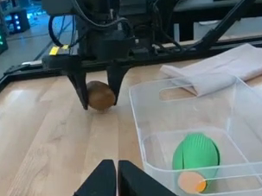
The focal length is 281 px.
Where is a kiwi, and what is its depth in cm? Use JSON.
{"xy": [101, 96], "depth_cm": 48.7}
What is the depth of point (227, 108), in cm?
45.0
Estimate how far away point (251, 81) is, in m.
0.52
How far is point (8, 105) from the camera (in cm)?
61.3
